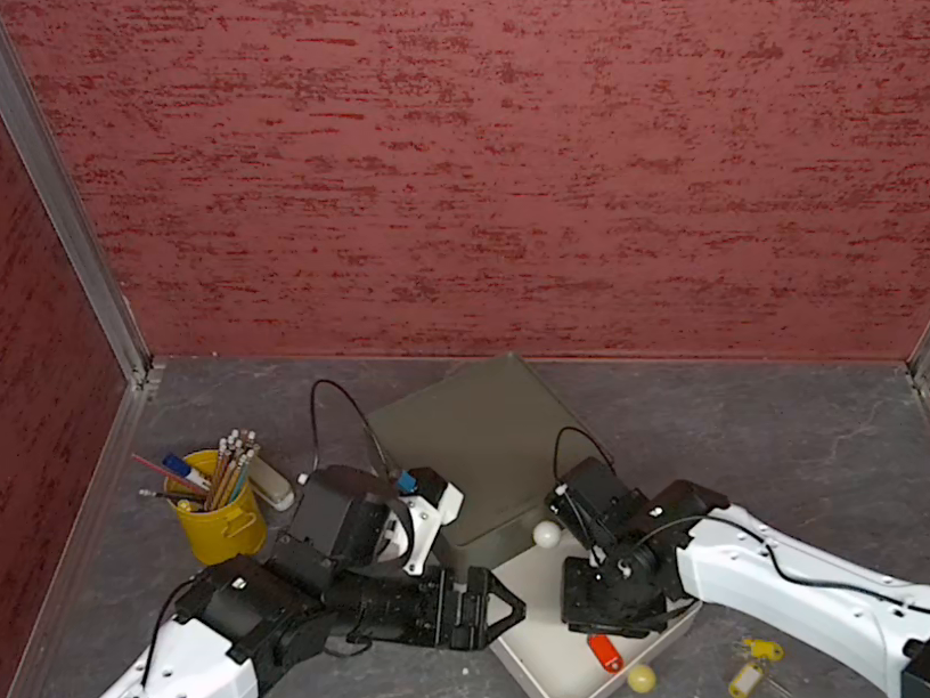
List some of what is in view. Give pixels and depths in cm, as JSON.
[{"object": "pencils in cup", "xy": [213, 490], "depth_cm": 93.7}]
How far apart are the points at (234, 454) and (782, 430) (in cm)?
73.9
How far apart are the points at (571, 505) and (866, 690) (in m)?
0.462
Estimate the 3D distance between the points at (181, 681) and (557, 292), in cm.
81.7
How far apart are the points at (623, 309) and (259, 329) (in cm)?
54.0
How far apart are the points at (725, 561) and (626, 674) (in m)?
0.270
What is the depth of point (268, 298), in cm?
118.3
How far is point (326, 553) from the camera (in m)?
0.576
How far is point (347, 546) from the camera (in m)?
0.592
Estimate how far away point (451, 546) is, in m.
0.780
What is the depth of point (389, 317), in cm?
121.4
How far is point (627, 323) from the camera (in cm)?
121.7
